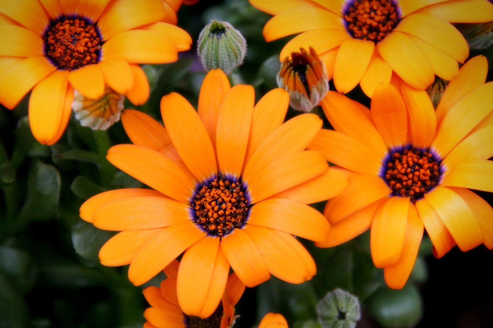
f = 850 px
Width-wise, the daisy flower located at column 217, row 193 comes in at six centimetres.
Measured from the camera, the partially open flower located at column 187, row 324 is twenty-one centimetres away.
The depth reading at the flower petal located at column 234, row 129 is twenty-one centimetres.
